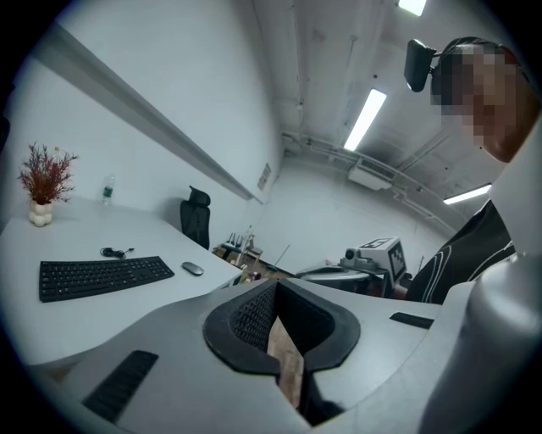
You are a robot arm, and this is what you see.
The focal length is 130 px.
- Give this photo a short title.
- Gripper above a white office desk
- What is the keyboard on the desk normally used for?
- It is used for typing text and commands into a computer.
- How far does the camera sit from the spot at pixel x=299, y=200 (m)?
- 3.18 meters
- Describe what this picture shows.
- A wide-angle view past a dark gripper shows a white desk with a keyboard, a mouse, a bottle and a vase of red sprigs, with a person wearing a head-mounted device on the right.
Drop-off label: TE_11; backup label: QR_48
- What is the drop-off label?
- TE_11
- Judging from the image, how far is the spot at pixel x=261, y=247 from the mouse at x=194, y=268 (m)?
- 2.73 meters
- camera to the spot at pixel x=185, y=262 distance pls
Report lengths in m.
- 0.50 meters
